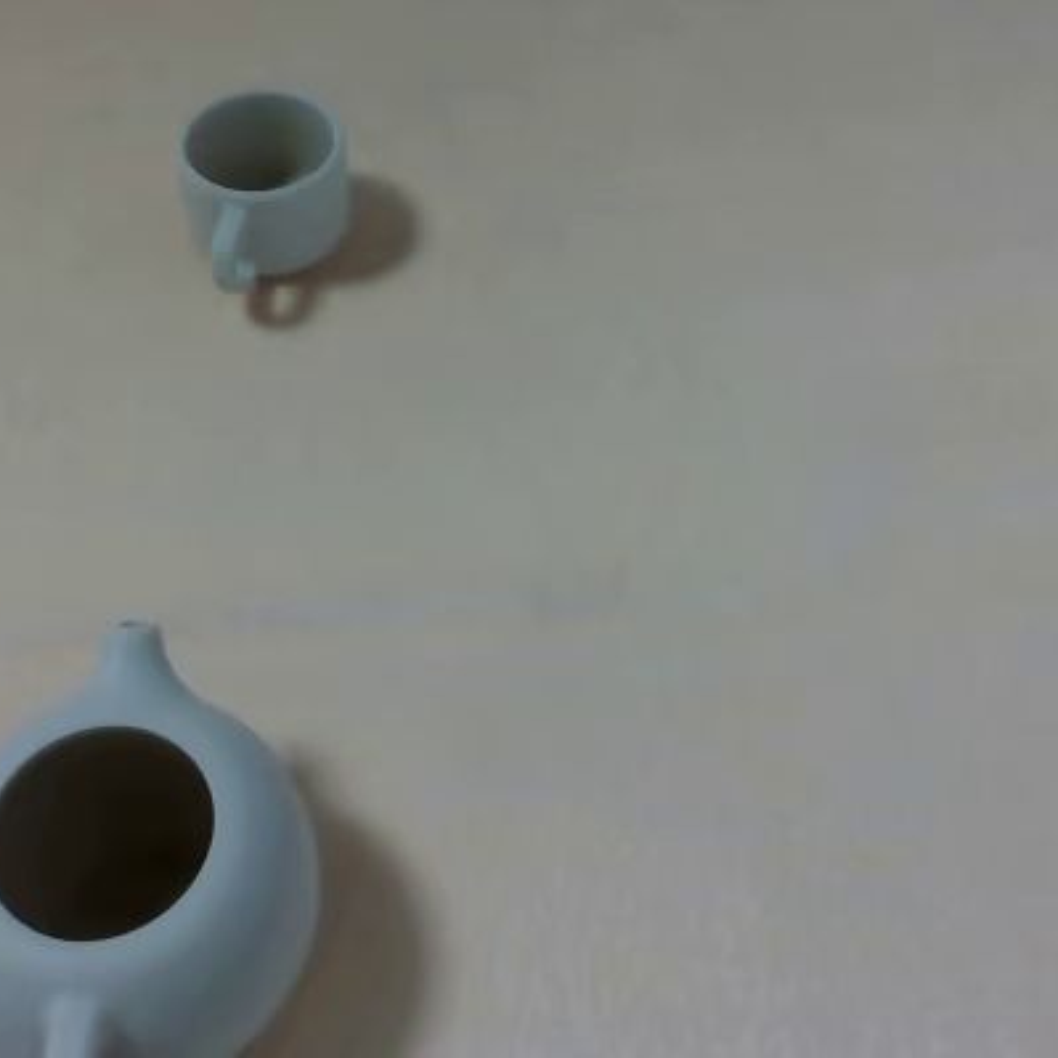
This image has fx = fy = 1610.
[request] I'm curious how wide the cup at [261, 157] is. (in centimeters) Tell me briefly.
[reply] Probably around 5 centimeters.
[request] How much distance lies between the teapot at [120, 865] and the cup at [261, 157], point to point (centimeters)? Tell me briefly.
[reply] 26 centimeters or so.
